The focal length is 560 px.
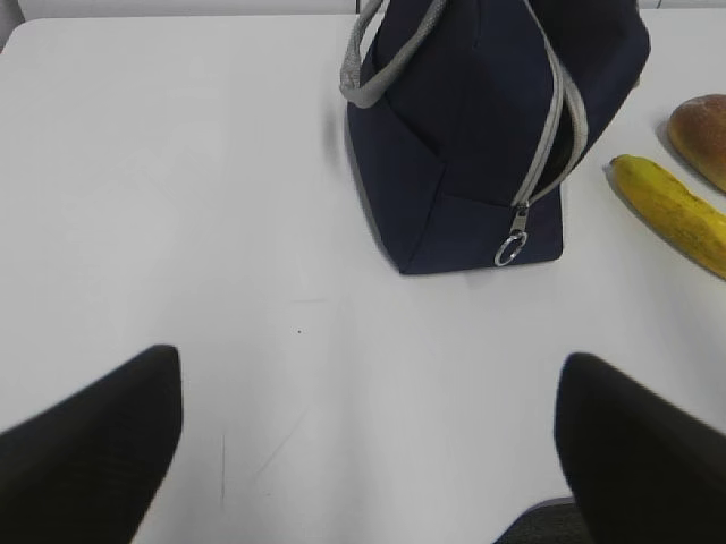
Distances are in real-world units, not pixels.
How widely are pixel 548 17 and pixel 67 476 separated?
1.206 ft

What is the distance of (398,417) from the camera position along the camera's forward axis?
36.6 cm

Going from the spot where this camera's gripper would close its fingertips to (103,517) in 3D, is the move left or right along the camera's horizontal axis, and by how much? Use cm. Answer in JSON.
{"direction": "left", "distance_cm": 4.2}

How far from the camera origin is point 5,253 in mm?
446

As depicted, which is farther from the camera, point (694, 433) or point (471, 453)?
point (471, 453)

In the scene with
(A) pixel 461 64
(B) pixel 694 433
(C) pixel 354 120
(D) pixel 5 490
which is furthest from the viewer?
(C) pixel 354 120

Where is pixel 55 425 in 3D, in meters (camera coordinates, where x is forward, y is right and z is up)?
(0.081, -0.045, -0.025)

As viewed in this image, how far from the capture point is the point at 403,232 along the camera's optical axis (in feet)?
1.384

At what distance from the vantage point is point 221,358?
391 mm

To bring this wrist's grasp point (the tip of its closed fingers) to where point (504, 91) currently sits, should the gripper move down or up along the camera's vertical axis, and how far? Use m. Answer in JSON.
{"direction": "up", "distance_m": 0.123}

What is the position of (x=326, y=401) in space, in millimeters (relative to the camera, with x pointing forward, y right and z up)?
(372, -25, -99)

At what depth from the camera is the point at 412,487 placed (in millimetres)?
337

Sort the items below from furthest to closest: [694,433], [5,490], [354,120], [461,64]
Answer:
[354,120] > [461,64] > [694,433] > [5,490]

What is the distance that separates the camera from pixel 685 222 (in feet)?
1.506

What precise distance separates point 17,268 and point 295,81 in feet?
1.091

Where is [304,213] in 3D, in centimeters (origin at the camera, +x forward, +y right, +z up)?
(48.5, -5.1, 3.4)

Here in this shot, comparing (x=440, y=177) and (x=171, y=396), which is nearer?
(x=171, y=396)

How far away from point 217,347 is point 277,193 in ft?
0.531

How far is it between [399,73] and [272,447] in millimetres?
261

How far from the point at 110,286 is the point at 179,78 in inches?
11.24

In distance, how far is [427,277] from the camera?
44.3 cm

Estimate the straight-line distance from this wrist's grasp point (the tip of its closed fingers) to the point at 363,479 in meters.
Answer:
0.243

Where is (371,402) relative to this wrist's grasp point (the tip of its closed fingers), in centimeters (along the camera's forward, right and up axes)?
(25.2, 0.3, -6.8)

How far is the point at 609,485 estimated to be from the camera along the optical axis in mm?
97

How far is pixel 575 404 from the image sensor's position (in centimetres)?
10.9

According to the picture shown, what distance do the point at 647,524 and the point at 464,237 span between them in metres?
0.324

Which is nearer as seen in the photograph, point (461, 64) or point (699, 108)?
point (461, 64)
